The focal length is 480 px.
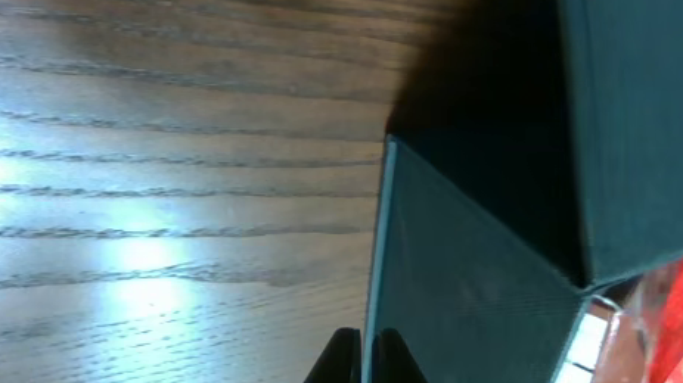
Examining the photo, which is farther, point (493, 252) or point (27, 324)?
point (27, 324)

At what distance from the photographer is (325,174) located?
154mm

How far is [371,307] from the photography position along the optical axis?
0.644ft

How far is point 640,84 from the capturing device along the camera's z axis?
0.093 metres

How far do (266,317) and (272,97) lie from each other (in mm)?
84

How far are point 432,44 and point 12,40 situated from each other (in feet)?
0.354

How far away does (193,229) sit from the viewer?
14.5 centimetres

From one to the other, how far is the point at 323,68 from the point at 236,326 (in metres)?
0.096

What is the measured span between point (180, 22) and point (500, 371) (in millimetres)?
120

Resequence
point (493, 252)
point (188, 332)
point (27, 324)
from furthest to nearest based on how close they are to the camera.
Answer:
point (188, 332) → point (27, 324) → point (493, 252)

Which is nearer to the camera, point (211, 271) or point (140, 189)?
point (140, 189)

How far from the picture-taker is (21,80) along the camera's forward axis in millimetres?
108

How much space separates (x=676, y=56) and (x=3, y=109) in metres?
0.147

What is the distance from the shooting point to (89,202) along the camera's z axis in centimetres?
12.8

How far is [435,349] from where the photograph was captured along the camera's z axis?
0.508 feet

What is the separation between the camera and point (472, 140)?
0.501 ft

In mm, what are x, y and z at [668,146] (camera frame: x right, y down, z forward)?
(68, -9, 96)

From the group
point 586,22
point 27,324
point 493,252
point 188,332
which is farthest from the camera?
point 188,332

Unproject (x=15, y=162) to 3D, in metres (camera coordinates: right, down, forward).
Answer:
(-0.077, -0.007, 0.116)

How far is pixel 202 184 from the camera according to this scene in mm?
139

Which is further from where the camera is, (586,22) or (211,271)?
(211,271)

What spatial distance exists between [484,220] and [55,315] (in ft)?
0.404

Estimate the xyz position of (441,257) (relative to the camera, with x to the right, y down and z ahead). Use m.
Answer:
(0.029, 0.019, 0.139)
